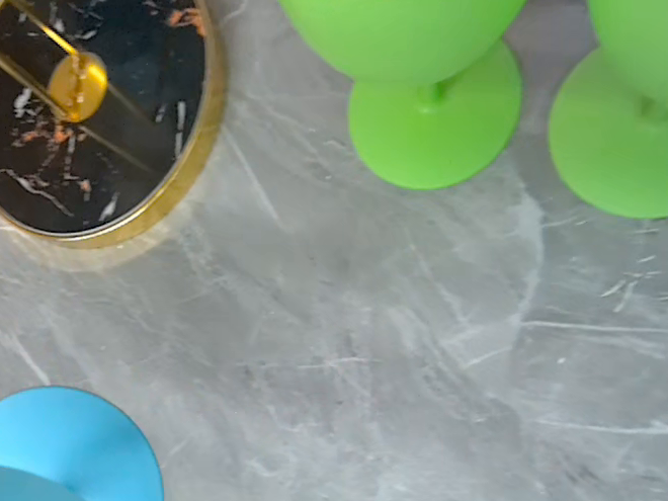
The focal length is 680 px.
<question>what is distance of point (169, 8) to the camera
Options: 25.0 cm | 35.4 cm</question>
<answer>35.4 cm</answer>
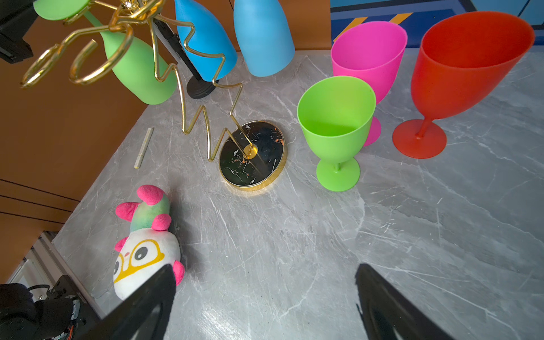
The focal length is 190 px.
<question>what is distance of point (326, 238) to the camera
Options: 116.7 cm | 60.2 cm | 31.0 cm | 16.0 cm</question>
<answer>31.0 cm</answer>
